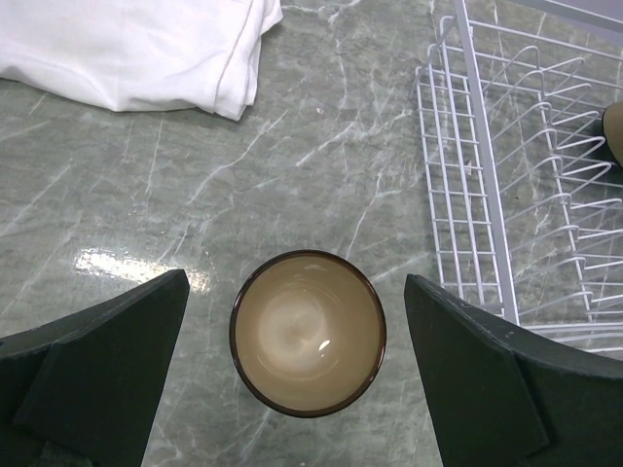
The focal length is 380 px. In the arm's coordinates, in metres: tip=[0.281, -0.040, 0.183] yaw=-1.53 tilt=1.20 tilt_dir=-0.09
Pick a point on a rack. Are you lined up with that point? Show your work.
Rack: at (524, 182)
Where the gripper would land, going straight down: (245, 311)
Gap right in the picture ~ 0.319 m
Gap up in the picture ~ 0.164 m
Picture right, in the arm's axes = (cos(yaw), sin(yaw)) = (cos(-1.53), sin(-1.53)) = (0.041, -0.999)
Picture up, in the arm's axes = (-sin(yaw), cos(yaw)) = (0.999, 0.041)
Move = gap right * picture right + gap up * picture up = 0.319 * (0.041, -0.999) + 0.164 * (0.999, 0.041) = (0.177, -0.312) m
Target = tip + move = (0.281, -0.040) + (0.177, -0.312) = (0.458, -0.352) m
Length of the move = sqrt(0.177**2 + (-0.312)**2) = 0.359 m
Lined up (within 0.02 m)? 0.359 >= 0.02, so no
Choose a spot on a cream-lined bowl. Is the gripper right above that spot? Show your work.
Cream-lined bowl: at (308, 330)
Where the gripper would land, going straight down: (245, 311)
Gap right in the picture ~ 0.060 m
Gap up in the picture ~ -0.008 m
Picture right, in the arm's axes = (cos(yaw), sin(yaw)) = (cos(-1.53), sin(-1.53)) = (0.041, -0.999)
Picture up, in the arm's axes = (-sin(yaw), cos(yaw)) = (0.999, 0.041)
Move = gap right * picture right + gap up * picture up = 0.060 * (0.041, -0.999) + (-0.008) * (0.999, 0.041) = (-0.006, -0.060) m
Target = tip + move = (0.281, -0.040) + (-0.006, -0.060) = (0.275, -0.100) m
Length of the move = sqrt((-0.006)**2 + (-0.060)**2) = 0.060 m
Lined up (within 0.02 m)? 0.060 >= 0.02, so no
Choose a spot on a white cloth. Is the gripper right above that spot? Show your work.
White cloth: at (118, 55)
Where the gripper would land, going straight down: (245, 311)
Gap right in the picture ~ -0.112 m
Gap up in the picture ~ 0.200 m
Picture right, in the arm's axes = (cos(yaw), sin(yaw)) = (cos(-1.53), sin(-1.53)) = (0.041, -0.999)
Picture up, in the arm's axes = (-sin(yaw), cos(yaw)) = (0.999, 0.041)
Move = gap right * picture right + gap up * picture up = -0.112 * (0.041, -0.999) + 0.200 * (0.999, 0.041) = (0.195, 0.120) m
Target = tip + move = (0.281, -0.040) + (0.195, 0.120) = (0.476, 0.080) m
Length of the move = sqrt(0.195**2 + 0.120**2) = 0.229 m
Lined up (within 0.02 m)? 0.229 >= 0.02, so no
